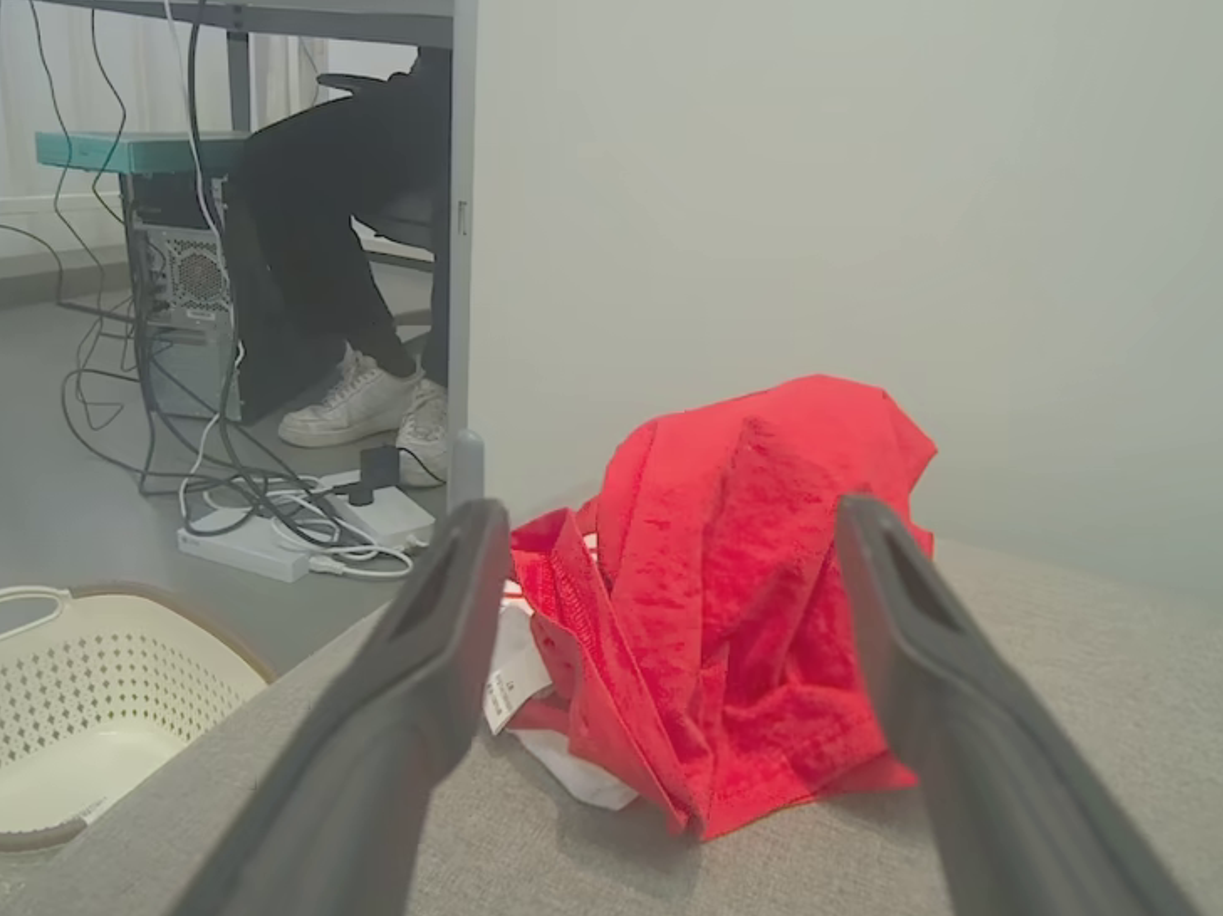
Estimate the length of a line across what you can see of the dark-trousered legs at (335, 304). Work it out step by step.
Real size ~ 62.1 cm
Endpoints: (335, 444), (336, 99)
Size in pixels = sqrt((336 - 335)**2 + (444 - 99)**2) = 345 px
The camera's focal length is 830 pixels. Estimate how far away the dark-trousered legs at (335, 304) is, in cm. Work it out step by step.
Depth = focal length * real size / size in pixels = 830 * 62.1 / 345 = 149.4 cm
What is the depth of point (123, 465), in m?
1.365
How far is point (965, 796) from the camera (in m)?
0.068
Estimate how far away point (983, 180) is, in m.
0.712
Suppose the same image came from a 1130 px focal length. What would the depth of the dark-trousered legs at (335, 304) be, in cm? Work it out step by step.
Depth = focal length * real size / size in pixels = 1130 * 62.1 / 345 = 203.4 cm
